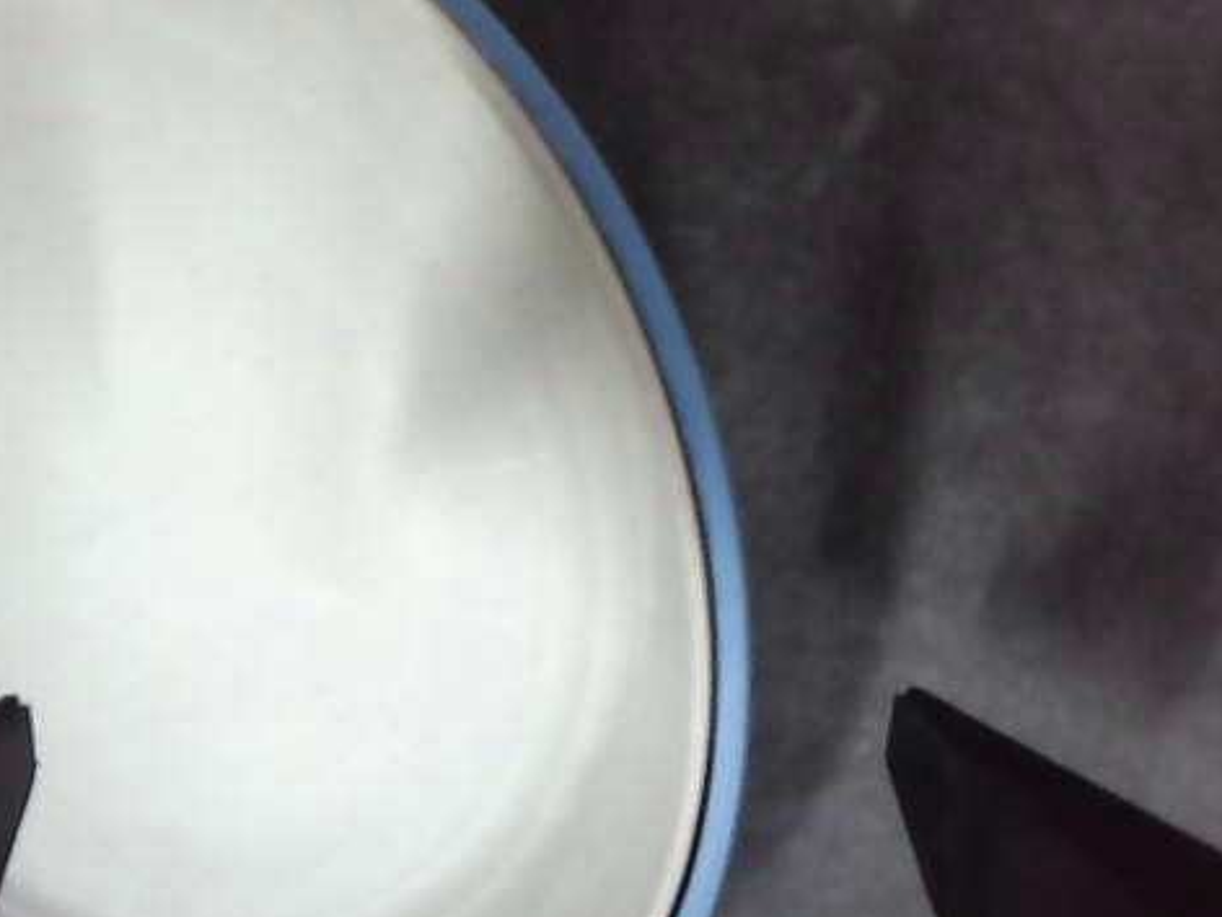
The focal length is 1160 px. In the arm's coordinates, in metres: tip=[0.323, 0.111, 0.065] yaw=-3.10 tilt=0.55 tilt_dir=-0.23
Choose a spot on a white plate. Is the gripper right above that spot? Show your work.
White plate: at (133, 428)
Going straight down, the gripper lands at: (595, 630)
Offset right in the picture ≈ -0.078 m
Offset up in the picture ≈ 0.017 m
Picture right, in the arm's axes = (cos(yaw), sin(yaw)) = (cos(-3.10), sin(-3.10)) = (-0.999, -0.042)
Picture up, in the arm's axes = (-sin(yaw), cos(yaw)) = (0.042, -0.999)
Move = offset right × picture right + offset up × picture up = -0.078 × (-0.999, -0.042) + 0.017 × (0.042, -0.999) = (0.079, -0.014) m
Goal = tip + move = (0.323, 0.111) + (0.079, -0.014) = (0.402, 0.097) m
Distance to move = √(0.079² + (-0.014)²) = 0.080 m
Lined up (within 0.02 m)? 0.080 ≥ 0.02, so no
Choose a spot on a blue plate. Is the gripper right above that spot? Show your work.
Blue plate: at (728, 635)
Going straight down, the gripper lands at: (595, 630)
Offset right in the picture ≈ 0.022 m
Offset up in the picture ≈ 0.010 m
Picture right, in the arm's axes = (cos(yaw), sin(yaw)) = (cos(-3.10), sin(-3.10)) = (-0.999, -0.042)
Picture up, in the arm's axes = (-sin(yaw), cos(yaw)) = (0.042, -0.999)
Move = offset right × picture right + offset up × picture up = 0.022 × (-0.999, -0.042) + 0.010 × (0.042, -0.999) = (-0.022, -0.011) m
Goal = tip + move = (0.323, 0.111) + (-0.022, -0.011) = (0.301, 0.100) m
Distance to move = √((-0.022)² + (-0.011)²) = 0.025 m
Lined up (within 0.02 m)? 0.025 ≥ 0.02, so no
